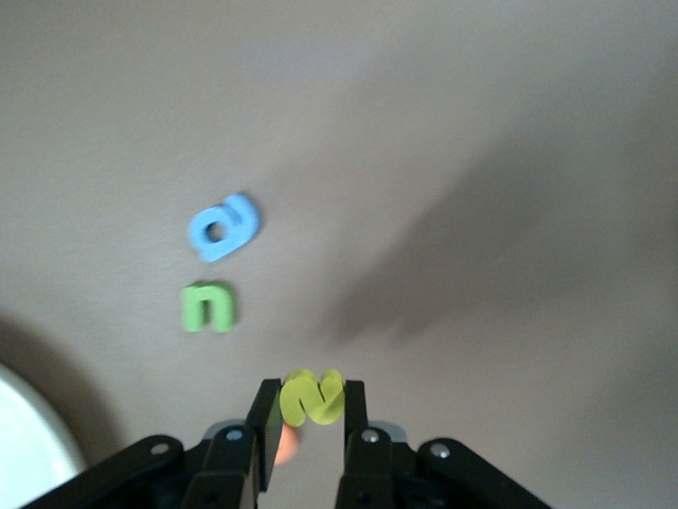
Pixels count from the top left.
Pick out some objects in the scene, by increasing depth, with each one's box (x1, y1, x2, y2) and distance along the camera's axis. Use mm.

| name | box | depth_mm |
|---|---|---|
| green letter n | [182, 283, 235, 333] | 207 |
| white plate | [0, 366, 85, 509] | 209 |

